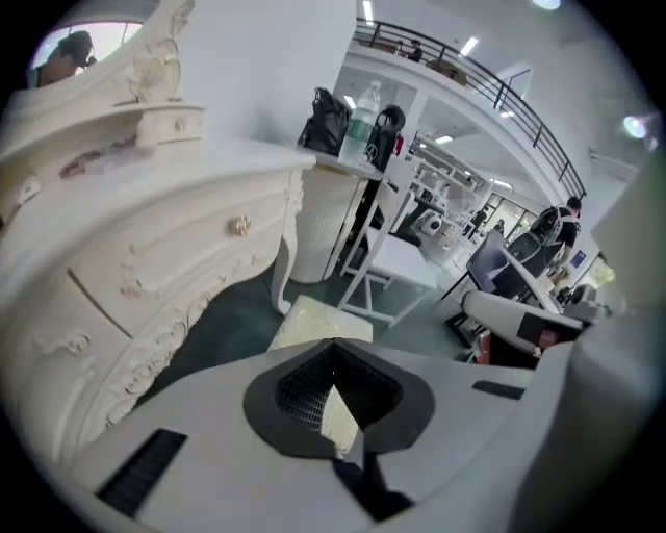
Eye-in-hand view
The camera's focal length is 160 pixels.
Depth comparison between pixel <455, 336> and pixel <372, 256>: which is farther?

pixel <455, 336>

Tell me the distance between the camera and pixel <436, 176>. (Unit: mm) Roughly is fine. Leave out the unit.

2526

What's the depth of pixel <455, 323> in this frame? (Unit: mm) Roughly is fine. Leave out the unit.

1062

Report the point-to-point distance between pixel <455, 323> and pixel <372, 256>. (Unit: mm) Roughly is fine. Leave out the unit.

1102

What's the range from the camera to pixel <349, 191>? (Unit: mm) Roughly is fine. Leave out the unit.

627

